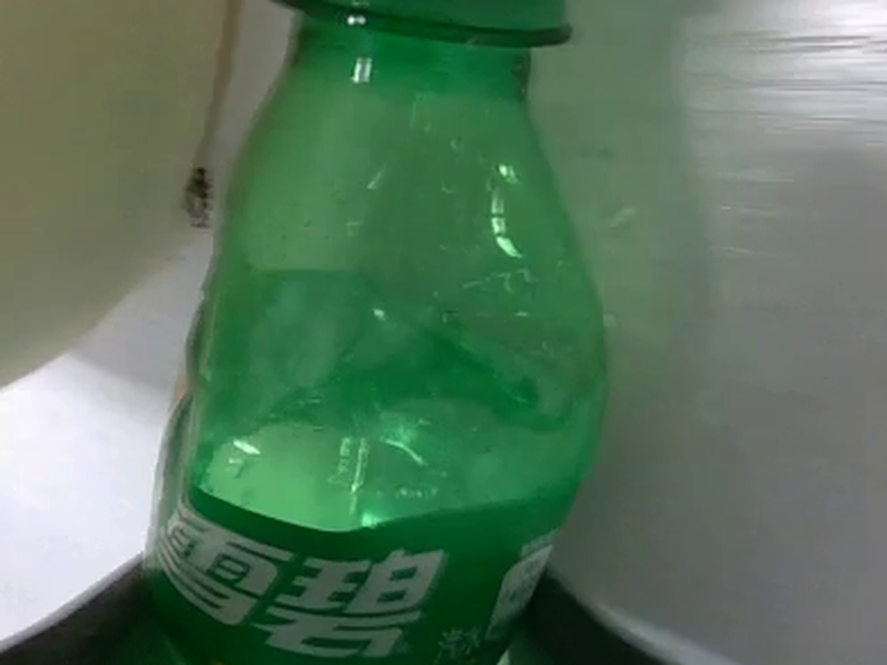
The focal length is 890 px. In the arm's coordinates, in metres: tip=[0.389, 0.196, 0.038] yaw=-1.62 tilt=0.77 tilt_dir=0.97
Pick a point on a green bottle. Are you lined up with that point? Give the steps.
Green bottle: pixel (386, 418)
Where the gripper would land if lowered straight down: (421, 518)
Gap right in the picture: about 0.026 m, ignoring height (the point only appears left of the landing spot because of the viewpoint)
Gap up in the picture: about 0.044 m
Picture right, in the arm's axes = (cos(yaw), sin(yaw)) = (cos(-1.62), sin(-1.62)) = (-0.049, -0.999)
Picture up, in the arm's axes = (-sin(yaw), cos(yaw)) = (0.999, -0.049)
Move = gap right * picture right + gap up * picture up = 0.026 * (-0.049, -0.999) + 0.044 * (0.999, -0.049) = (0.043, -0.028) m
Goal = tip + move = (0.389, 0.196) + (0.043, -0.028) = (0.432, 0.168) m
Distance to move = sqrt(0.043^2 + (-0.028)^2) = 0.051 m
Lined up (within 0.02 m)? 0.051 >= 0.02, so no
